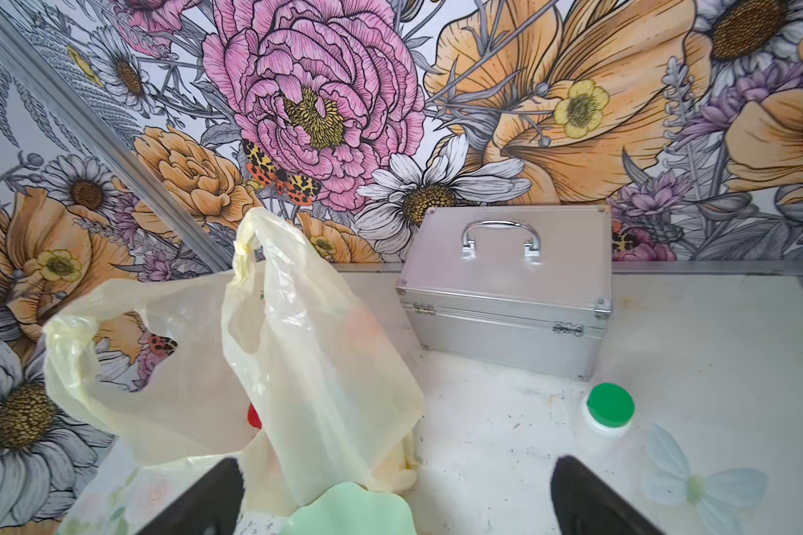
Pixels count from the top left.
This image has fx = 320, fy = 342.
> What distance separates the silver metal case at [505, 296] from the camera, in inches? A rough figure will do. Just the number.
15
> how much further forward from fingertips to the green cap
(Unit: inches) A rough figure will do. Just the number.
7
> Determine whether the silver metal case is positioned to the right of the gripper in the frame.
yes
> Is the green cap to the gripper's left or to its right?
right
